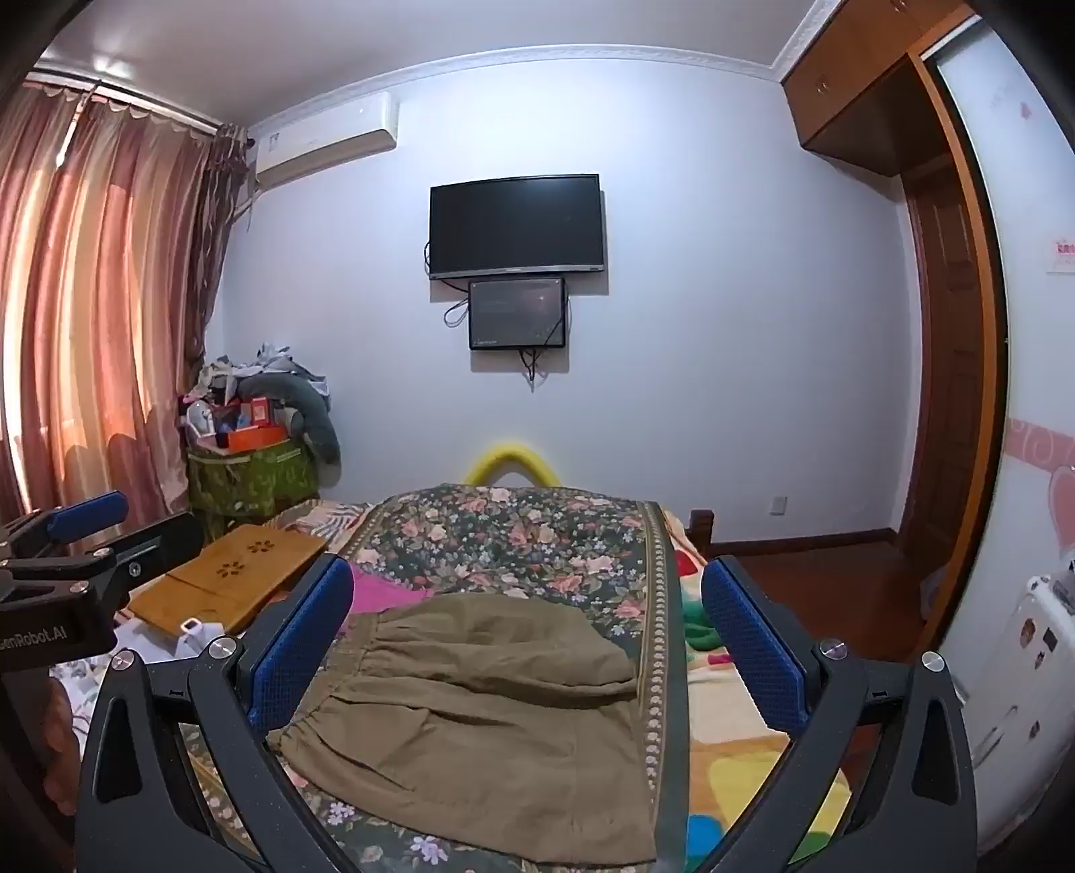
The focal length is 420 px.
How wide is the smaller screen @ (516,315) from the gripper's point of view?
1.3 feet
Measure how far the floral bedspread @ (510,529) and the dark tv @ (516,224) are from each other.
4.1 feet
